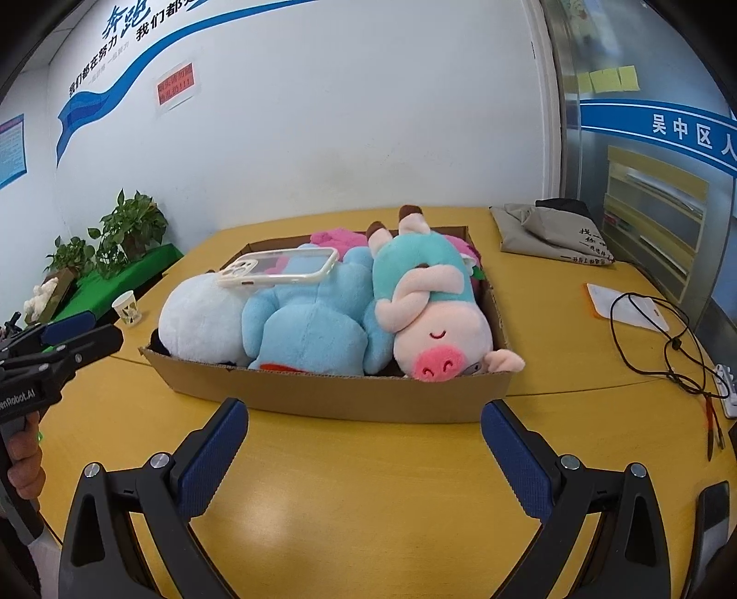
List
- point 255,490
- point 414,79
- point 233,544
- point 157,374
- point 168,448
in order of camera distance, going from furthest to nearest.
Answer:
point 414,79
point 157,374
point 168,448
point 255,490
point 233,544

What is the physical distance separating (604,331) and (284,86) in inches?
42.91

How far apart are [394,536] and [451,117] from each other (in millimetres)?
983

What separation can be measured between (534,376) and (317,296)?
27.9cm

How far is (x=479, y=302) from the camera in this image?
1.068 ft

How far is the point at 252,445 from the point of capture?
281mm

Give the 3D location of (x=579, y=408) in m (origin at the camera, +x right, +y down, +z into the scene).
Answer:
(0.249, 0.107, 0.242)

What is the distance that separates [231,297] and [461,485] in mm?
332

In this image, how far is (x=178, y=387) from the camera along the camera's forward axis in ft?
1.124

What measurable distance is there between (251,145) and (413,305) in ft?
3.142

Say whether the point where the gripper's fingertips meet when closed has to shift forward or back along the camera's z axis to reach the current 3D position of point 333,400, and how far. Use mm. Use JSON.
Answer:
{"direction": "forward", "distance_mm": 147}

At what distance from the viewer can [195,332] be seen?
323mm

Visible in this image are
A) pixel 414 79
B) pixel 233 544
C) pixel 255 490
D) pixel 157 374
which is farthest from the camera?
pixel 414 79

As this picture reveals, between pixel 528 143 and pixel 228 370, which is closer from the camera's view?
pixel 228 370

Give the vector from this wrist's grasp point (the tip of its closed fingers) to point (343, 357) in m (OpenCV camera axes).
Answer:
(-0.019, 0.006, 0.161)

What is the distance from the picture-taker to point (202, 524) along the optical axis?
200 mm

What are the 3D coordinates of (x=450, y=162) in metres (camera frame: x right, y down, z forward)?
(0.285, -0.489, 0.789)

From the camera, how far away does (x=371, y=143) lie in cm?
79.9

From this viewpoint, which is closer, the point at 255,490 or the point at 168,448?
the point at 255,490

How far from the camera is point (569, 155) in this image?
2.073ft

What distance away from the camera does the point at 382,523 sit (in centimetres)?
19.8

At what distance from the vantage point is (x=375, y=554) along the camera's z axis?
174 mm

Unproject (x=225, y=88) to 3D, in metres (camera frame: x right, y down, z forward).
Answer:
(-0.504, -0.840, 0.711)

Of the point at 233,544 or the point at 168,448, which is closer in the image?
the point at 233,544

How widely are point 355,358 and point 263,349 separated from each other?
10.5 centimetres

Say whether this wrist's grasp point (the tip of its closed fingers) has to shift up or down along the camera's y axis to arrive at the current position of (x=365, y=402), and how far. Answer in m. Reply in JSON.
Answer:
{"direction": "down", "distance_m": 0.049}

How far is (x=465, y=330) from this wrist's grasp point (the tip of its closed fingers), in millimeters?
146
